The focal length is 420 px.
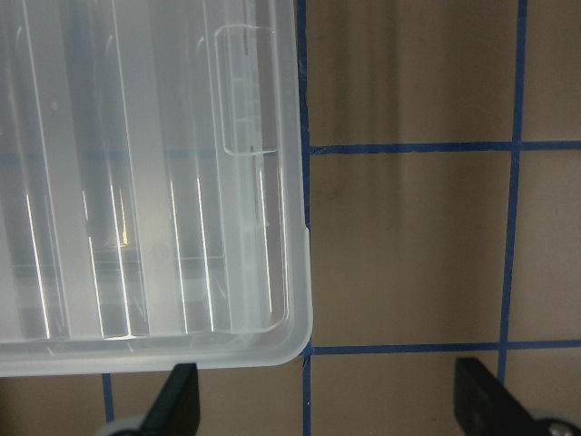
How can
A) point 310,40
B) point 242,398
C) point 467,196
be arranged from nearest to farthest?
point 310,40
point 467,196
point 242,398

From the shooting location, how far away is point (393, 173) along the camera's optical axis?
1.550ft

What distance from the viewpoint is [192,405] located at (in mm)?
137

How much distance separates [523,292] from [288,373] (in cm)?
29.7

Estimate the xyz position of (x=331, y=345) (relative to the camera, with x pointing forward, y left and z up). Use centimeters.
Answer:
(50.7, -4.7, -15.3)

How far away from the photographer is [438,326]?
50.5 cm

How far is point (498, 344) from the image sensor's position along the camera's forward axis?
0.510m

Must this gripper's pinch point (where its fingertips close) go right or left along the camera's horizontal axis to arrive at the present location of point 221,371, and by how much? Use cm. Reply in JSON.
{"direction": "left", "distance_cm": 9.7}

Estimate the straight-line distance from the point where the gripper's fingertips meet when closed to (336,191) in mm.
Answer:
329

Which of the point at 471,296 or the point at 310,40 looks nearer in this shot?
the point at 310,40

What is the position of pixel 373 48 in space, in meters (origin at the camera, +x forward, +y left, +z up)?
(0.449, -0.086, 0.180)

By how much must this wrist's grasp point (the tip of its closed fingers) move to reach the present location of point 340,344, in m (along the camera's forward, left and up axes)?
(0.347, -0.046, -0.094)

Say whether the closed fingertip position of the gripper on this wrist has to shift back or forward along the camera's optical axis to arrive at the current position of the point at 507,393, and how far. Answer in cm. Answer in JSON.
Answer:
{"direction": "back", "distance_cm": 4.1}

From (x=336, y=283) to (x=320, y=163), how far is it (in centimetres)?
14.2

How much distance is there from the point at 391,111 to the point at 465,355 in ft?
1.002

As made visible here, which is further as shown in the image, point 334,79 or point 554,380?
point 554,380

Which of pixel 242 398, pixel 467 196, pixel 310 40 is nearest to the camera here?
pixel 310 40

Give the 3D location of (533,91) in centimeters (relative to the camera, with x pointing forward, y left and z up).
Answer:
(45.9, -26.3, 13.8)

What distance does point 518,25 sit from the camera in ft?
1.468

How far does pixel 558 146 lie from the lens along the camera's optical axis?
0.470m

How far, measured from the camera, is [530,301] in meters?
0.501

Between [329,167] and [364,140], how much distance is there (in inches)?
1.89

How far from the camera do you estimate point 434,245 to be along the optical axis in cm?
48.8

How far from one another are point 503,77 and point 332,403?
0.426m

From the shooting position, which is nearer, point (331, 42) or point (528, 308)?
point (331, 42)

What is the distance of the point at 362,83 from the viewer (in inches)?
17.91

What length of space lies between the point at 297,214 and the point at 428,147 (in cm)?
22.9
